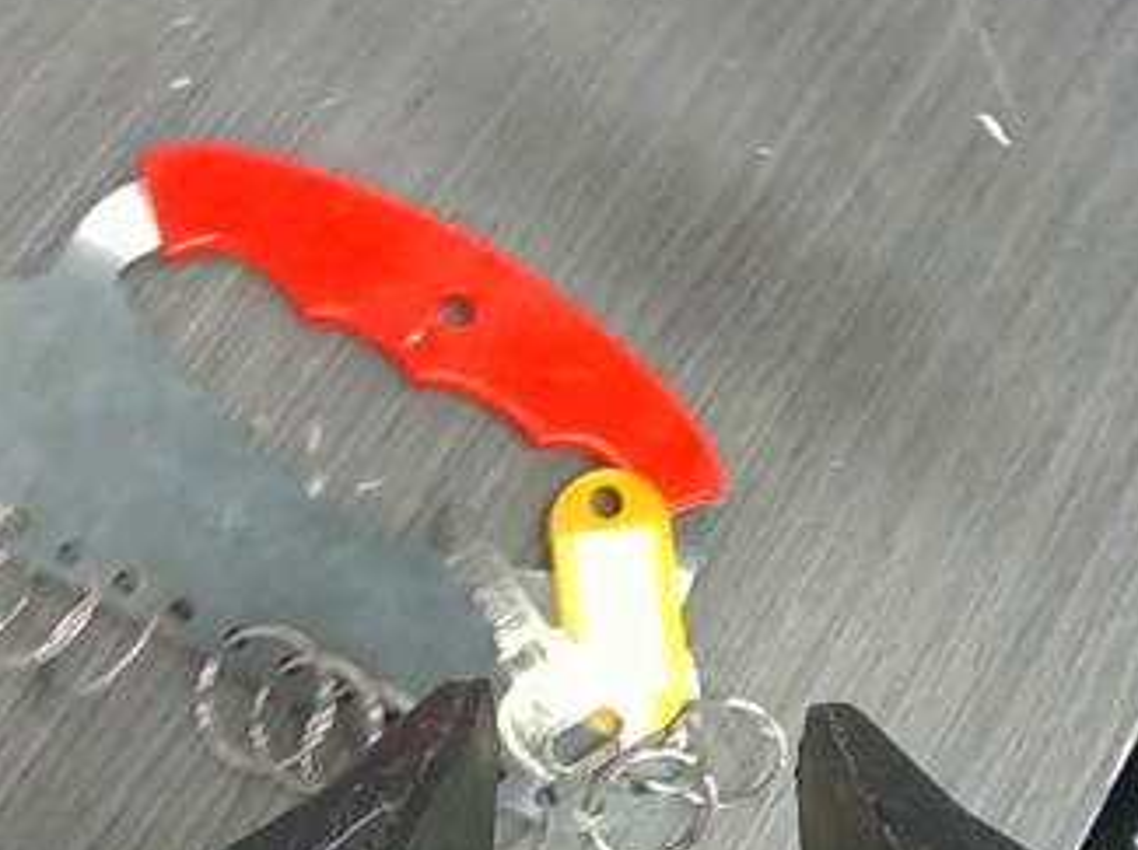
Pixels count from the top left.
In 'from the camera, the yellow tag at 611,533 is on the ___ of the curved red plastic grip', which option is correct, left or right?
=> right
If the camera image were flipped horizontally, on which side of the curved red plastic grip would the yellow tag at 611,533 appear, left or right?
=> left
